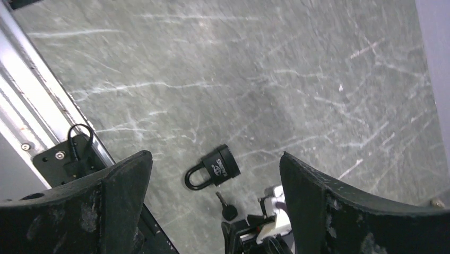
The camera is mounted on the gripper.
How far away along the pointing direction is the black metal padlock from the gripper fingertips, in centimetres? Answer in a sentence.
Measured along the approach axis, the fingertips are short of the black metal padlock by 10.9 cm.
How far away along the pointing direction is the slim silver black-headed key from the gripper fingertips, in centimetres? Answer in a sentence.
Measured along the approach axis, the fingertips are short of the slim silver black-headed key by 6.5 cm.
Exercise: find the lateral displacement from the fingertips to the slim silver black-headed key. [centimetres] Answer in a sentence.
Lining my fingers up with the slim silver black-headed key takes a sideways move of 1.7 cm right.
